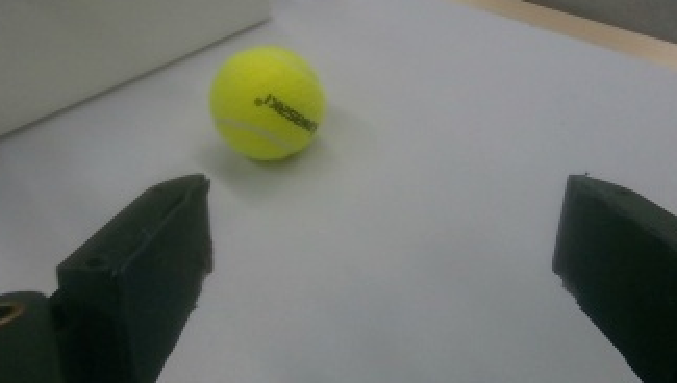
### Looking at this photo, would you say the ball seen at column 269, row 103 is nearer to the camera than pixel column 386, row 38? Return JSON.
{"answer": true}

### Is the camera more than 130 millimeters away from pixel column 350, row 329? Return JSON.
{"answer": true}

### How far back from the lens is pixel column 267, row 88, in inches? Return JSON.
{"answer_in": 9.4}

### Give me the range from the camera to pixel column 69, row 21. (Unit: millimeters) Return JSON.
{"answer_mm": 293}

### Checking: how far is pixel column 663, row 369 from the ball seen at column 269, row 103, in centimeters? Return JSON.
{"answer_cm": 20.4}

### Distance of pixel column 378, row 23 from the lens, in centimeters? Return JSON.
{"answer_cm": 41.4}

